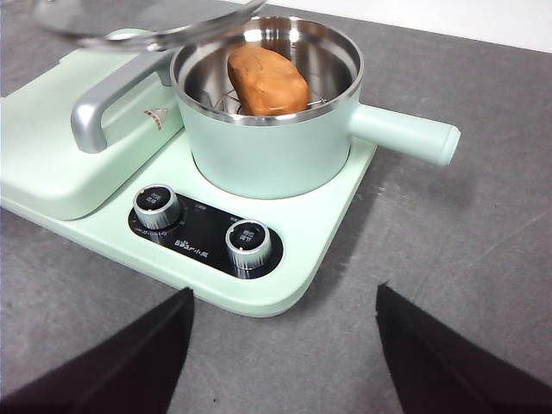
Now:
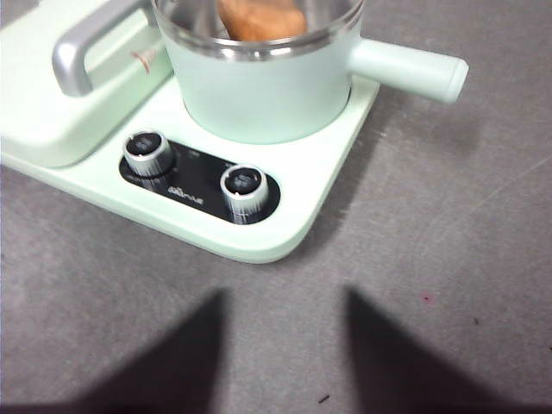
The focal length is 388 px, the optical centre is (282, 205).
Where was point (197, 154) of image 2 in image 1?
[204, 208]
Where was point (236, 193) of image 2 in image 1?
[241, 248]
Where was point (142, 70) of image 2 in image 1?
[154, 126]
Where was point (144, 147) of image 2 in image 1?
[154, 202]
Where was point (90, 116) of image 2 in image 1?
[103, 171]
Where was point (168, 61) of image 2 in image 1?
[179, 119]
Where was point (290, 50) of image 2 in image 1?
[295, 116]
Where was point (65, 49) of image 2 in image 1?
[84, 110]
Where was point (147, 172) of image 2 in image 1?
[156, 226]
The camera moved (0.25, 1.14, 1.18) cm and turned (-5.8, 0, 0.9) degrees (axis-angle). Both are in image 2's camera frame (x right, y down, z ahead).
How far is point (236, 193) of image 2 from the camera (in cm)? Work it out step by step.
In image 1: (241, 248)
Lens distortion: small
Without the rotation = (241, 248) rotated by (5.8, 0, -0.9) degrees = (242, 209)
Disparity in y = 209 − 193 = 16 px
Pixels from centre = 209 − 205 = 4 px
Depth = (focal length × move down − pixels from centre × move ahead) ÷ disparity = (388 × 1.14 − 4 × 1.18) ÷ 16 = (442.32 − 4.72) ÷ 16 = 437.6 ÷ 16 = 27.4 cm
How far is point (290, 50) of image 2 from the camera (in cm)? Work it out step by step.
In image 1: (295, 116)
Lens distortion: small
Without the rotation = (295, 116) rotated by (5.8, 0, -0.9) degrees = (294, 73)
Disparity in y = 73 − 50 = 23 px
Pixels from centre = 73 − 205 = -132 px
Depth = (focal length × move down − pixels from centre × move ahead) ÷ disparity = (388 × 1.14 − (-132) × 1.18) ÷ 23 = (442.32 − (-155.76)) ÷ 23 = 598.08 ÷ 23 = 26.0 cm
